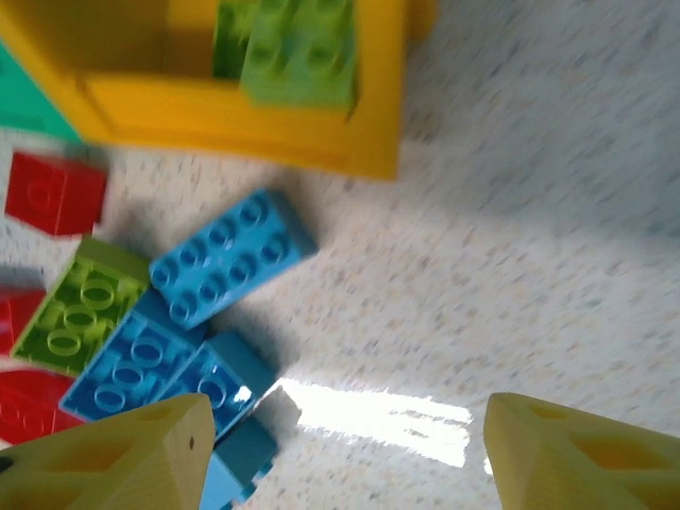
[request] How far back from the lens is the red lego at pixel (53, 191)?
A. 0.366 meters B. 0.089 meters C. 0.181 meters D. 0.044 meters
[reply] C. 0.181 meters
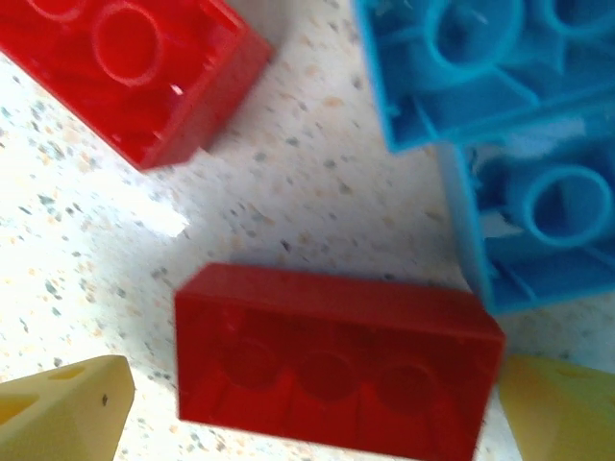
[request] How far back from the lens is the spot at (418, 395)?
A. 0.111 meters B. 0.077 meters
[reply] B. 0.077 meters
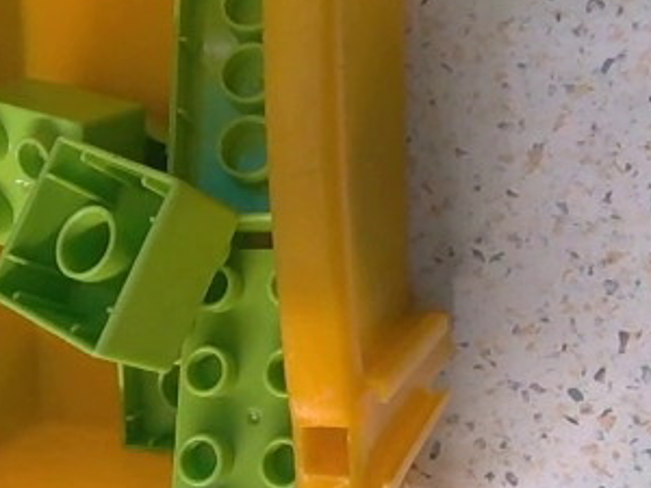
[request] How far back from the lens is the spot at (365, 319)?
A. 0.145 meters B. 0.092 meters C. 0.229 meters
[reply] A. 0.145 meters
